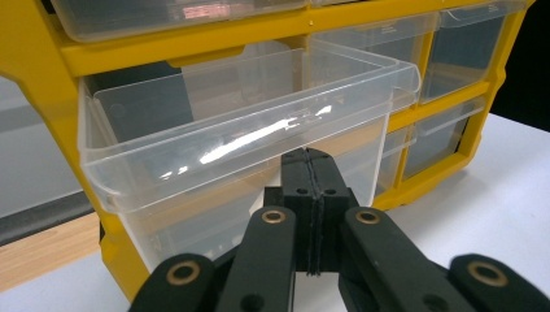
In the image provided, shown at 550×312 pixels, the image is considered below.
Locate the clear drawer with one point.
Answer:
(248, 144)

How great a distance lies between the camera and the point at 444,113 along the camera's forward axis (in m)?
0.283

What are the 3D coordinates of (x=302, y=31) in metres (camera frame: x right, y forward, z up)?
(0.016, 0.160, 0.071)

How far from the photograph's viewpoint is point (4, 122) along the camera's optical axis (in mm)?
981

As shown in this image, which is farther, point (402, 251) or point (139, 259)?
point (139, 259)

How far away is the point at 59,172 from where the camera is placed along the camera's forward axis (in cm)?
115.7

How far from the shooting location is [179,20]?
0.126 meters

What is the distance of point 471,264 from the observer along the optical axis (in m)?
0.058

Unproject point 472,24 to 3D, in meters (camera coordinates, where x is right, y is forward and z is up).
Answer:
(0.160, 0.226, 0.107)

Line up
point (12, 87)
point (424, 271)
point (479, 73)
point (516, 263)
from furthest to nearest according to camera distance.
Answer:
point (12, 87) > point (479, 73) > point (516, 263) > point (424, 271)

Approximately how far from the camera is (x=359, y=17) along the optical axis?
176 millimetres

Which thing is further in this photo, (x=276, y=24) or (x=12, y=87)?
(x=12, y=87)

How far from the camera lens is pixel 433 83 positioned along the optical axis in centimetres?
25.8

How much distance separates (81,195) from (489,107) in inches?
56.84

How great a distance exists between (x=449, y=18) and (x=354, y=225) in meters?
0.222

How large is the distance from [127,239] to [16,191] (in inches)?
52.55

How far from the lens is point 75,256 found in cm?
31.1

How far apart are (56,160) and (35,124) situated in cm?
16.6
